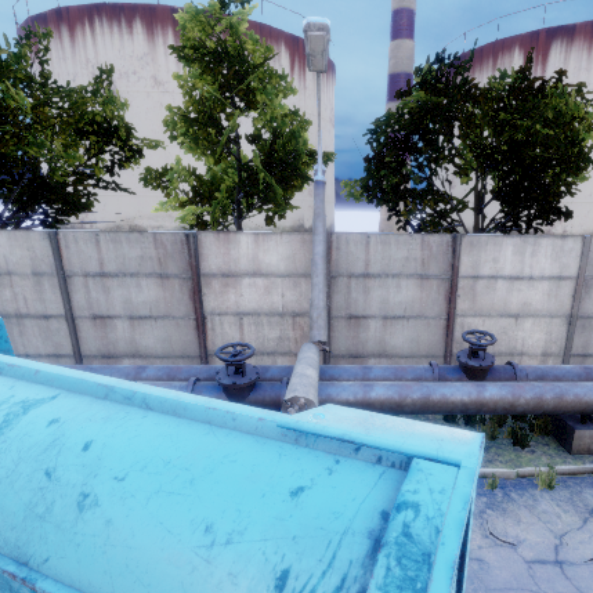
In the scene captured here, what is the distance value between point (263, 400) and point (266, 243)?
12.7ft

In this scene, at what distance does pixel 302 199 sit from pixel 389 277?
73.2m

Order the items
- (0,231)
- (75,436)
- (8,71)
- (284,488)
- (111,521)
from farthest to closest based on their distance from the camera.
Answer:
(8,71), (0,231), (75,436), (111,521), (284,488)

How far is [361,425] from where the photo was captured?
110 inches

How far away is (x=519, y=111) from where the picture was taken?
42.5 ft

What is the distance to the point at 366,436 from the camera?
8.77 feet

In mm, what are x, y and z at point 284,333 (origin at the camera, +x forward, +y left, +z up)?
(10436, 247, -931)

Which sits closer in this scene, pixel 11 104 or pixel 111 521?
pixel 111 521

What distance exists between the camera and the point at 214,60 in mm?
15066

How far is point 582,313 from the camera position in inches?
384

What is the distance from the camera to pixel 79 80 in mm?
72527

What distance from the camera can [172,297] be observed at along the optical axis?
410 inches

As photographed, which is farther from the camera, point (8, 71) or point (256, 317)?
point (8, 71)

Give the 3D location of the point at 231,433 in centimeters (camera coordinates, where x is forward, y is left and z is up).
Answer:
(307, 44, -97)

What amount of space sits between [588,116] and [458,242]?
21.3ft

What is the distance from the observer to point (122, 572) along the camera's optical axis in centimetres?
251

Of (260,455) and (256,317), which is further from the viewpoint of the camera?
(256,317)

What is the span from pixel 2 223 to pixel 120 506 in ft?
44.9

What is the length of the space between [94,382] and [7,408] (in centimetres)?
70

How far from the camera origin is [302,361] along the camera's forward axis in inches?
303

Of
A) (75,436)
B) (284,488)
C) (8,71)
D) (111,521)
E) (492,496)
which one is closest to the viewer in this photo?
(284,488)

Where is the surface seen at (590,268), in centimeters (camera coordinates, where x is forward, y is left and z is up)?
(957, -675, 62)

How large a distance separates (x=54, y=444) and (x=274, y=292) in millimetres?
7161
